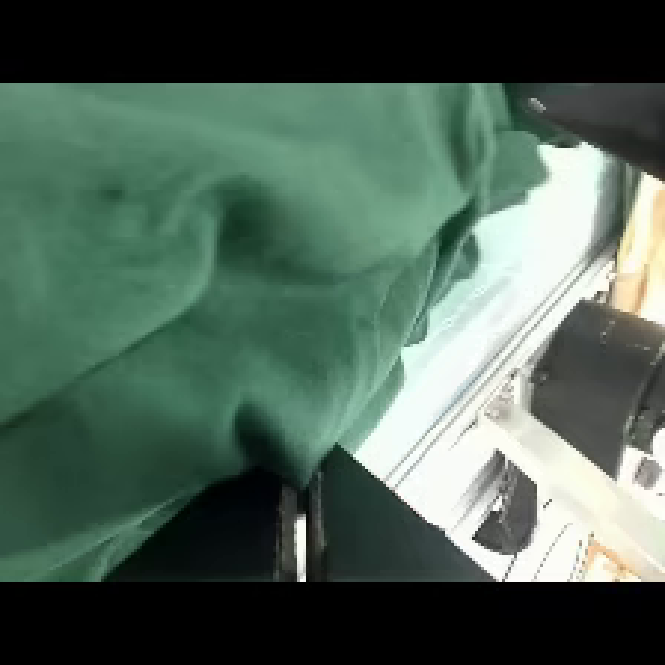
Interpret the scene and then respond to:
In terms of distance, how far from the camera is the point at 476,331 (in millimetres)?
454

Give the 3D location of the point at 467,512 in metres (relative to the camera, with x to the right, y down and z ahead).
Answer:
(0.124, 0.133, 0.561)

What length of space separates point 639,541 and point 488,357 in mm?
146

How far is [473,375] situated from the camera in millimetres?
476

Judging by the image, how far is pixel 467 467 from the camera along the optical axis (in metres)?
0.522

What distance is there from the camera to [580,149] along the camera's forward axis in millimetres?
480

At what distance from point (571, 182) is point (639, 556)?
24.7 centimetres

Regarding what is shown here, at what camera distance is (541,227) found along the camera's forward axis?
478 millimetres

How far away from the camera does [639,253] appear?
600 millimetres

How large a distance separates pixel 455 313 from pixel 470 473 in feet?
0.539

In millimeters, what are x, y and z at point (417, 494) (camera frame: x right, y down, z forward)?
(69, 97, 457)

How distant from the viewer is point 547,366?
528 mm

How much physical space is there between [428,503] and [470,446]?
0.165ft

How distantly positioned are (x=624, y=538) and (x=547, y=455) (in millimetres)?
69

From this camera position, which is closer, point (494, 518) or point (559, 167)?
point (559, 167)

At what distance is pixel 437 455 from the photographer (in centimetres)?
45.9

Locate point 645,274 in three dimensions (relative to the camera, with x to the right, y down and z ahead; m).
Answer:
(0.288, -0.060, 0.612)

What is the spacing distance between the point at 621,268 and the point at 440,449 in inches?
10.38

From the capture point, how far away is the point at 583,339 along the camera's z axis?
525 millimetres

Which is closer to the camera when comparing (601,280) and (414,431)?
(414,431)
